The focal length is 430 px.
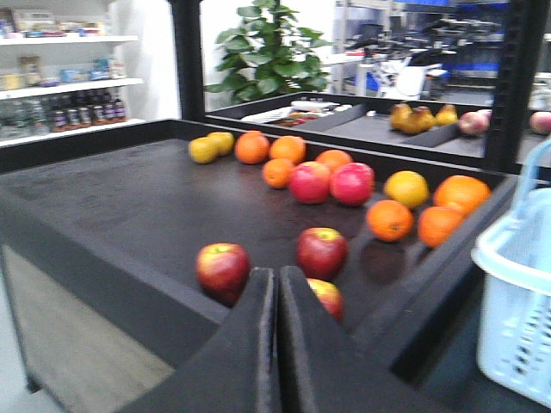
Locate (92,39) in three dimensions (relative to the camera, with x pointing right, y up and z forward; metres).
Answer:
(-1.192, 1.022, 2.816)

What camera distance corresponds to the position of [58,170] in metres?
1.182

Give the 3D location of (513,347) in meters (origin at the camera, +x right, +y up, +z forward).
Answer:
(0.232, -0.148, 0.415)

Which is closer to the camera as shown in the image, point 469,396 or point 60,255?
point 469,396

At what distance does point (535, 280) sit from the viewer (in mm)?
366

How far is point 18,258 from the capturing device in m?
1.043

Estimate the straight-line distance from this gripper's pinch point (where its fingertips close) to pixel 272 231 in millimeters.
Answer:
686

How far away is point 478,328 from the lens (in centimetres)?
51.6

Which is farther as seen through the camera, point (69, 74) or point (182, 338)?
point (69, 74)

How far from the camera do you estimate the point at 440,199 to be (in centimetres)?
81.7

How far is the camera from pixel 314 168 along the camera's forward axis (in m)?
0.907

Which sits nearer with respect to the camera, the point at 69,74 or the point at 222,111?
the point at 222,111

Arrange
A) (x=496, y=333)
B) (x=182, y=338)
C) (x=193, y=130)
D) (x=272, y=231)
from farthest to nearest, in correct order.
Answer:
(x=193, y=130) > (x=272, y=231) > (x=182, y=338) > (x=496, y=333)

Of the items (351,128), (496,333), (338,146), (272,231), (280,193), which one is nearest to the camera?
(496,333)

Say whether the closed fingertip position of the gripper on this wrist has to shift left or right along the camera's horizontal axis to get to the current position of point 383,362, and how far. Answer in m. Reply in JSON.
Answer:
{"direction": "right", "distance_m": 0.100}

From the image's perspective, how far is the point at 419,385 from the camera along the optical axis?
1.442ft

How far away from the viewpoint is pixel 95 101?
3.065 m

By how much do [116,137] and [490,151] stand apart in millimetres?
1106

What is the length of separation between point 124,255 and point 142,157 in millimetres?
790

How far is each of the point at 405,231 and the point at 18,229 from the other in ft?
2.253

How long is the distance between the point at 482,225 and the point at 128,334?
547mm

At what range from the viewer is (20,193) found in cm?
102.0

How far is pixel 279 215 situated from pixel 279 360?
763 mm

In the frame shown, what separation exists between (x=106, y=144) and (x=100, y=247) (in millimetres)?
872

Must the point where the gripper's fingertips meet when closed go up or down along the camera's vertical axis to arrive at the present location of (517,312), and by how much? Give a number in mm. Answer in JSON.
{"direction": "down", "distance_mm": 81}

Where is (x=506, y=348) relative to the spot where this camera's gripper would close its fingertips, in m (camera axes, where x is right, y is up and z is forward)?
(0.228, -0.122, 0.300)

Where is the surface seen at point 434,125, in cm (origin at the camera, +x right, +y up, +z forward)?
(58.9, 25.4, 156.9)
